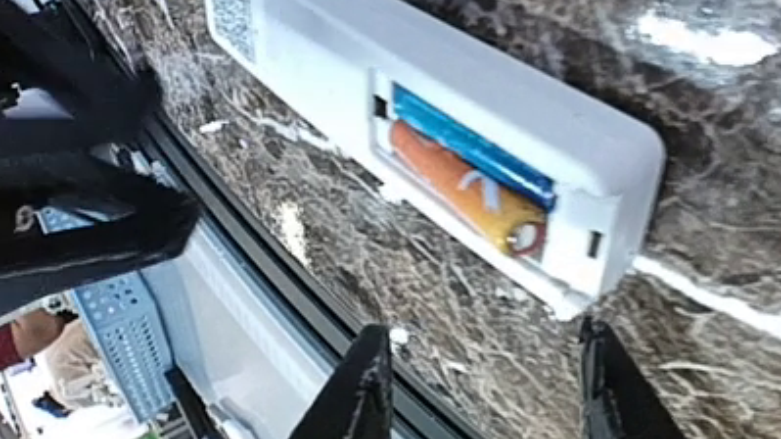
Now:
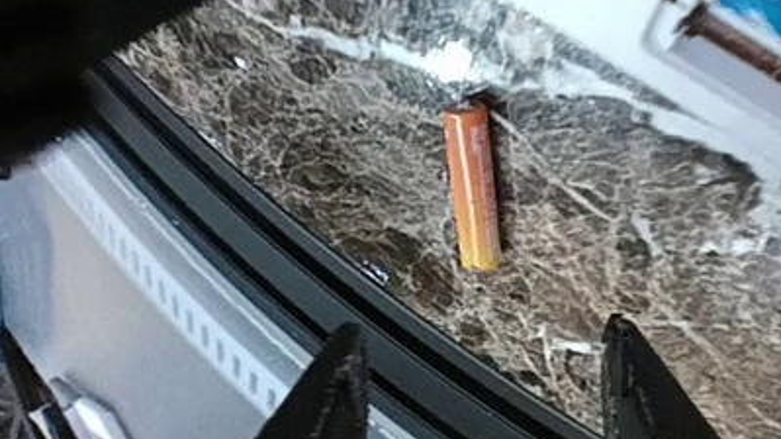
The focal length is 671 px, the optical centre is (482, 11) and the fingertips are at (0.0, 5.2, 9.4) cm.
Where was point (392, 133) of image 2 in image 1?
[321, 195]
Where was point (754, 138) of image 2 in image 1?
[446, 222]
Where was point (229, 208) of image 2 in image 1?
[266, 255]
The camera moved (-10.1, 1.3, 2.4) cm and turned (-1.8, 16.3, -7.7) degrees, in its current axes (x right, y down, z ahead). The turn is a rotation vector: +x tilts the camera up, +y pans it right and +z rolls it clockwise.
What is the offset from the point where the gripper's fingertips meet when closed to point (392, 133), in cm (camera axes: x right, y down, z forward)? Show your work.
In image 1: (321, 195)
Lens distortion: small
Without the rotation = (321, 195) rotated by (1.8, -16.3, 7.7) degrees = (75, 154)
Disparity in x = 75 − 392 = -317 px
Pixels from centre = 75 − 482 = -407 px
Depth = (focal length × move right − pixels from centre × move ahead) ÷ disparity = (671 × (-10.1) − (-407) × 2.4) ÷ (-317) = (-6777.1 − (-976.8)) ÷ (-317) = -5800.3 ÷ (-317) = 18.3 cm
Right of the camera = (x − centre x) × depth ÷ focal length = (392 − 482) × 18.3 ÷ 671 = -2.5 cm
Down from the camera = (y − centre y) × depth ÷ focal length = (133 − 11) × 18.3 ÷ 671 = 3.3 cm
Offset = (right, down, depth) − fingertips = (-2.5, 3.3, 18.3) − (0.0, 5.2, 9.4) = (-2.5, -1.9, 8.9) cm
Between the fingers? no
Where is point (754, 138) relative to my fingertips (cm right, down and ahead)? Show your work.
In image 1: (446, 222)
Lens distortion: significant, but it mostly cancels in the depth
Without the rotation = (446, 222) rotated by (1.8, -16.3, 7.7) degrees = (219, 191)
Disparity in x = 219 − 754 = -535 px
Pixels from centre = 219 − 482 = -263 px
Depth = (focal length × move right − pixels from centre × move ahead) ÷ disparity = (671 × (-10.1) − (-263) × 2.4) ÷ (-535) = (-6777.1 − (-631.2)) ÷ (-535) = -6145.9 ÷ (-535) = 11.5 cm
Right of the camera ≈ 5.0 cm
Down from the camera ≈ 2.3 cm
Offset = (right, down, depth) − fingertips = (5.0, 2.3, 11.5) − (0.0, 5.2, 9.4) = (5.0, -2.9, 2.1) cm
Between the fingers? no
